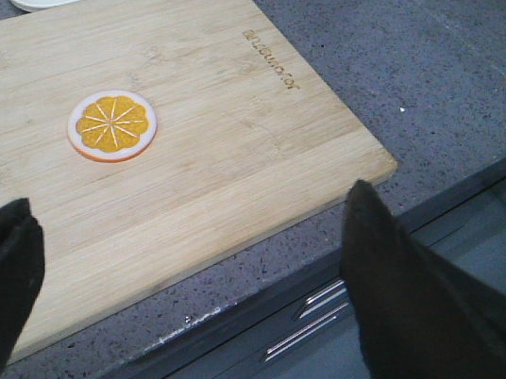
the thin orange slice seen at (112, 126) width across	5.6 cm.
